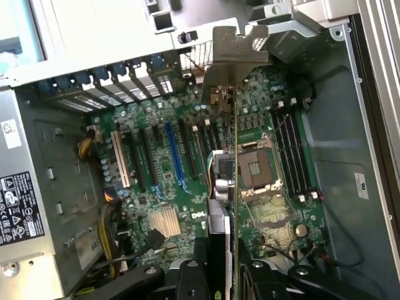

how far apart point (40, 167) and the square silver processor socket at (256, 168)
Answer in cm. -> 28.7
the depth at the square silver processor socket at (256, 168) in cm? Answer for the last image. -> 38.6
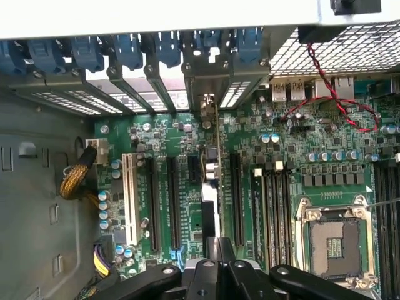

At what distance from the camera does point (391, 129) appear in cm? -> 23.6
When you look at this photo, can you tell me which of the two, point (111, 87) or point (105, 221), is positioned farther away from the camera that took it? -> point (105, 221)
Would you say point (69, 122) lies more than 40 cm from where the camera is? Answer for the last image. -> nope
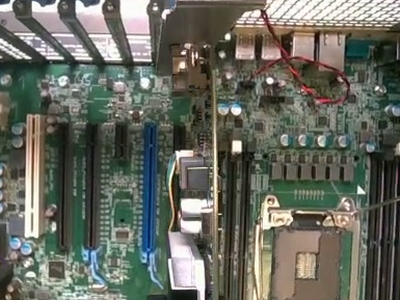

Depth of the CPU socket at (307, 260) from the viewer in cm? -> 30.7
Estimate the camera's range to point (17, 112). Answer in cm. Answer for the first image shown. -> 23.3
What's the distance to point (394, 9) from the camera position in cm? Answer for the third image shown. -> 23.6
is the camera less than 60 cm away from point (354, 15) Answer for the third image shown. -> yep
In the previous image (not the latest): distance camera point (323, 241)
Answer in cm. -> 24.1
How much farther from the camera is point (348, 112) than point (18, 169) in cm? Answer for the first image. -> 3.6
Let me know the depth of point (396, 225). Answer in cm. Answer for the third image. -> 31.1
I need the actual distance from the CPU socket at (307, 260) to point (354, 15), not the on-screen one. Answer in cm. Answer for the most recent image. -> 16.9
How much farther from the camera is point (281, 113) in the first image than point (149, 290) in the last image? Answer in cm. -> 8.9
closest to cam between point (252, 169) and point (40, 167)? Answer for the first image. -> point (40, 167)
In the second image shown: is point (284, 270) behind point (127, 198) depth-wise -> nope
